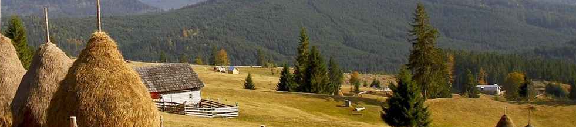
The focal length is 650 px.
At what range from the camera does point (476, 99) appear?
73.5 metres

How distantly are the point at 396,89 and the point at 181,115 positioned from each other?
1864 centimetres

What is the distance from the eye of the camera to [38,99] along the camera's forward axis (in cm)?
1841

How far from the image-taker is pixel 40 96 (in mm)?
18536

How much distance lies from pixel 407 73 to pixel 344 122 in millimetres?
7522

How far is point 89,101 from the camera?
51.5 feet

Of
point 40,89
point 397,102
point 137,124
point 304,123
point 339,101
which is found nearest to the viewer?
point 137,124

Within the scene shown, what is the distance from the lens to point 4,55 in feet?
72.6

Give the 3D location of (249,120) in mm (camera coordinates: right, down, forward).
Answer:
(-2676, 3919, 44045)

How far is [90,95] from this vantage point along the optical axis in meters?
15.8

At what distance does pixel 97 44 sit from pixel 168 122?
15.0 metres

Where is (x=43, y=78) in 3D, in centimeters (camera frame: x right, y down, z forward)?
(-751, 47, 1926)

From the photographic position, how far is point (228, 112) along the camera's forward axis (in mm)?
45731

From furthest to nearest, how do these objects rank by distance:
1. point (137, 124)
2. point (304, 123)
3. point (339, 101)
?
point (339, 101) > point (304, 123) > point (137, 124)

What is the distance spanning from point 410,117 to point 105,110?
36880mm

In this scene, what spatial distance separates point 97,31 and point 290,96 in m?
52.0

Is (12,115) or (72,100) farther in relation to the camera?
(12,115)

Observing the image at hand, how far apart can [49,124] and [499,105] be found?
62824 millimetres

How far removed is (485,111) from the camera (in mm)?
69416

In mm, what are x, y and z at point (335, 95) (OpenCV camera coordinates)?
(5186, 3616, 73369)

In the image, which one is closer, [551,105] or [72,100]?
[72,100]

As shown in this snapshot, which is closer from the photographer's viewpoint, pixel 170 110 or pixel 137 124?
pixel 137 124

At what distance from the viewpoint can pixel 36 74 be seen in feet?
63.6
